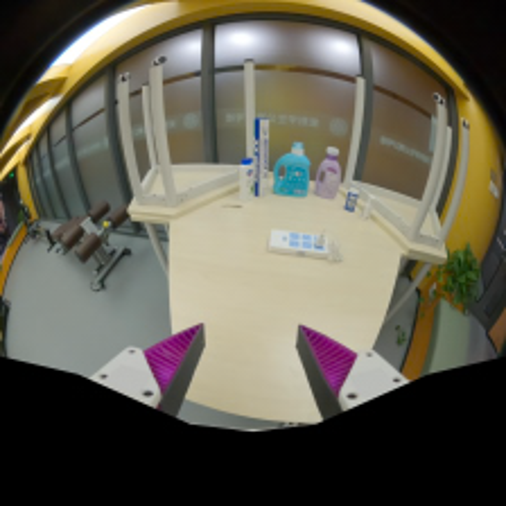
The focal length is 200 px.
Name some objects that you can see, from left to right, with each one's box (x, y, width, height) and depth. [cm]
brown exercise bench: [61, 206, 70, 85]; 103.4 cm
white bottle: [239, 158, 16, 43]; 82.3 cm
blue and white box: [255, 117, 14, 80]; 71.3 cm
white power strip: [269, 230, 61, 30]; 65.4 cm
blue detergent bottle: [273, 142, 39, 55]; 92.2 cm
purple detergent bottle: [316, 147, 25, 52]; 89.3 cm
white bottle: [343, 187, 16, 25]; 84.5 cm

